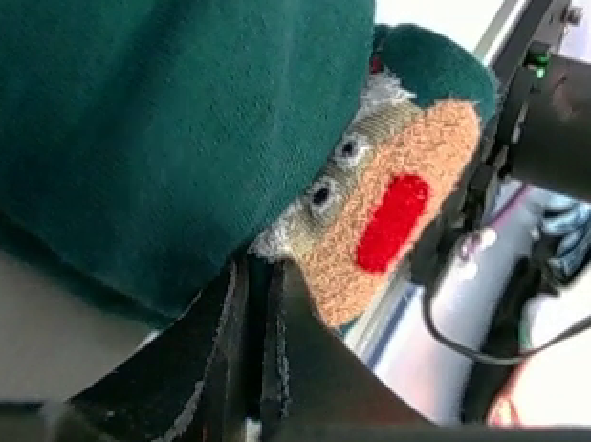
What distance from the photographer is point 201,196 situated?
118 mm

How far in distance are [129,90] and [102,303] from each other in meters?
0.040

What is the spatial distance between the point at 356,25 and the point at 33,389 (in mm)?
86

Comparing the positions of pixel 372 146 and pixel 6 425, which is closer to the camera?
pixel 6 425

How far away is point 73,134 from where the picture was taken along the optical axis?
9.6 cm

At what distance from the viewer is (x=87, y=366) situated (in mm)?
129

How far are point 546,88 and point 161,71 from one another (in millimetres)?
268

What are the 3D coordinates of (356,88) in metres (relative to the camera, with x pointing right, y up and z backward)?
(0.012, 0.026, -0.146)

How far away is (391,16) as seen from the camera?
20.2cm

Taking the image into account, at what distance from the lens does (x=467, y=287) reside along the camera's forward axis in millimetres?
530

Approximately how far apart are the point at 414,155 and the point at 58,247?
0.243 ft

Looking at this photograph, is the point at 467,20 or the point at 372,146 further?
the point at 467,20

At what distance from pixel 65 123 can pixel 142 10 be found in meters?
0.018

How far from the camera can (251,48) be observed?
0.113 m

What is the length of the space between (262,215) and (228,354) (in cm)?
4.2

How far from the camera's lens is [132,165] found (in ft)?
0.346

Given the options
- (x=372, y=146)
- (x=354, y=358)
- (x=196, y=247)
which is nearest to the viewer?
(x=354, y=358)

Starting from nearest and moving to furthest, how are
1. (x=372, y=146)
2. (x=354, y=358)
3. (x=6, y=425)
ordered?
1. (x=6, y=425)
2. (x=354, y=358)
3. (x=372, y=146)

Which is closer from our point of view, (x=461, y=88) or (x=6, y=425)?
(x=6, y=425)

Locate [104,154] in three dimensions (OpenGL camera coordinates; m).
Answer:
(-0.026, 0.009, -0.101)

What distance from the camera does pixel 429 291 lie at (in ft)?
1.080

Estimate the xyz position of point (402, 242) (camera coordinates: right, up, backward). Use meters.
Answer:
(0.022, -0.004, -0.153)

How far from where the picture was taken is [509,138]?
340 mm
